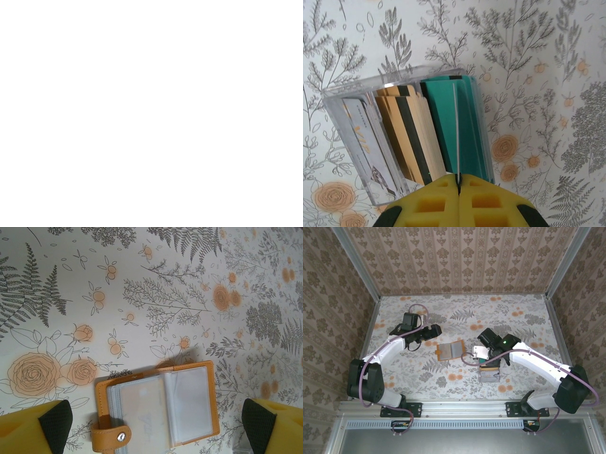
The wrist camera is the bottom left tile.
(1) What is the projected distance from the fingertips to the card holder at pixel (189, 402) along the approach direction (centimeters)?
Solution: 11.0 centimeters
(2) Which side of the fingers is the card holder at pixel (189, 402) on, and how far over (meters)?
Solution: 0.045 meters to the right
